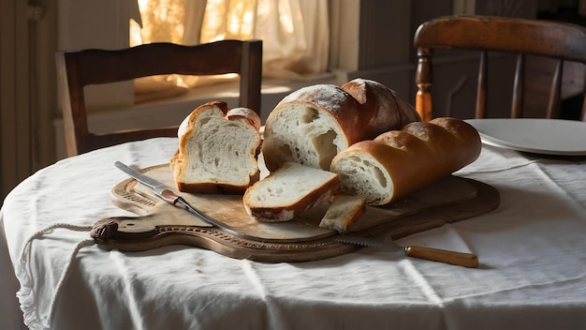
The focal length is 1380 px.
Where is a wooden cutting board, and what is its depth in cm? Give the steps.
Location: (277, 234)
Opposite edges: (95, 226), (496, 206)
Apparent span = sqrt((496 - 95)^2 + (226 - 206)^2) = 401 px
True span ≈ 51.4 cm
Distance from the camera = focal length * true span / apparent span = 1380 * 51.4 / 401 = 176.9 cm
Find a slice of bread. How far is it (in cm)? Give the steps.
Location: (288, 192)
Opposite edges: (244, 206), (337, 176)
Apparent span = sqrt((337 - 244)^2 + (206 - 176)^2) = 98 px
True span ≈ 12.7 cm
Distance from the camera = focal length * true span / apparent span = 1380 * 12.7 / 98 = 178.8 cm
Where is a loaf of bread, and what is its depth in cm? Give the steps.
Location: (329, 122)
Opposite edges: (262, 144), (408, 103)
Apparent span = sqrt((408 - 262)^2 + (144 - 103)^2) = 152 px
True span ≈ 21.1 cm
Distance from the camera = focal length * true span / apparent span = 1380 * 21.1 / 152 = 191.6 cm
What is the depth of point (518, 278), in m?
1.62
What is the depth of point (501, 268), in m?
1.66
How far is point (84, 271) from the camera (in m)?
1.63
